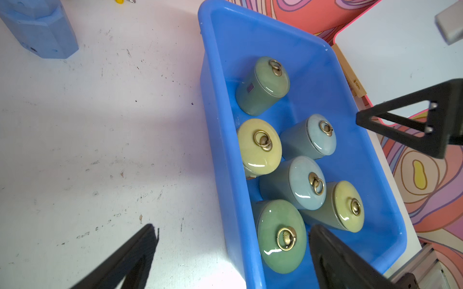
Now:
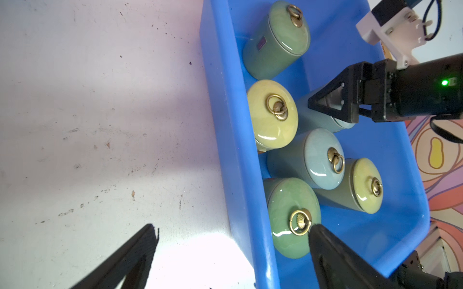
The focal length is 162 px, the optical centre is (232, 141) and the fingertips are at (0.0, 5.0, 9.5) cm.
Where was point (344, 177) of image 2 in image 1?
[326, 199]
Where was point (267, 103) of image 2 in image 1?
[254, 137]
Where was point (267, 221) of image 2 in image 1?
[254, 235]
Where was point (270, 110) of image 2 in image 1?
[257, 143]
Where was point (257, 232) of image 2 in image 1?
[247, 246]
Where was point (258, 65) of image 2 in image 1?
[248, 104]
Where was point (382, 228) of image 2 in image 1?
[364, 246]
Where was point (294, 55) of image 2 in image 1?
[276, 97]
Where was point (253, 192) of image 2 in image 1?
[242, 211]
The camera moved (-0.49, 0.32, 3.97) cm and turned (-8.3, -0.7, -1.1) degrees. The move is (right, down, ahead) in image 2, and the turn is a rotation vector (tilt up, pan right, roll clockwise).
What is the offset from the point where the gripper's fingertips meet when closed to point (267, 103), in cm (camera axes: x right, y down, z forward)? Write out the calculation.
Same point in image 1: (254, 137)
Lens distortion: small, but non-square pixels can throw off triangulation
Estimated depth ≈ 18.3 cm
Right of the camera ≈ 4.0 cm
Down from the camera ≈ -4.1 cm
Offset = (right, down, depth) - fingertips = (4.0, -4.1, 18.3) - (0.0, 5.0, 9.5) = (4.0, -9.1, 8.8) cm
Between the fingers? no
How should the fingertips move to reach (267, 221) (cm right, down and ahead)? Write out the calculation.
Same point in image 1: (254, 235)
Lens distortion: small, but non-square pixels can throw off triangulation
Estimated depth ≈ 13.8 cm
Right of the camera ≈ 3.0 cm
Down from the camera ≈ 6.3 cm
Offset = (right, down, depth) - fingertips = (3.0, 6.3, 13.8) - (0.0, 5.0, 9.5) = (3.0, 1.3, 4.3) cm
Between the fingers? no
